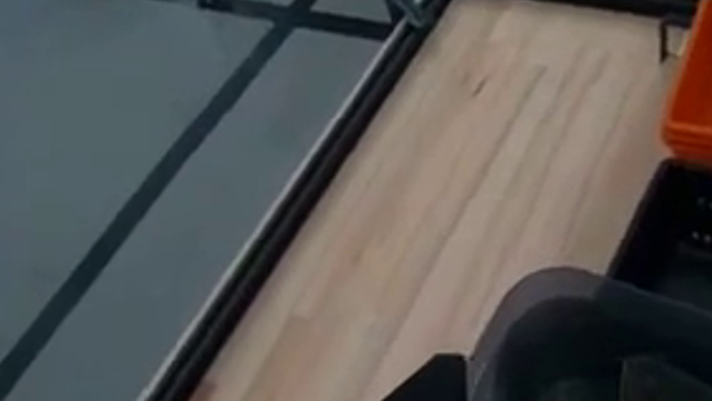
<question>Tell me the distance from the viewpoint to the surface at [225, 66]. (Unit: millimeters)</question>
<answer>2301</answer>
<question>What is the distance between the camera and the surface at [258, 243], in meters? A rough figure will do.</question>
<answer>0.71</answer>
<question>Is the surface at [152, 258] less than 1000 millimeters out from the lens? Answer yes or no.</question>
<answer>No.</answer>
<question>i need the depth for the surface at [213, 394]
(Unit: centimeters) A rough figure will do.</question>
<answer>64</answer>
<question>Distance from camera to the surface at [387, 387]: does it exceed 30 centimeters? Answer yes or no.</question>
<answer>Yes.</answer>
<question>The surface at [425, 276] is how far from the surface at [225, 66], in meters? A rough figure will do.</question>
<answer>1.74</answer>
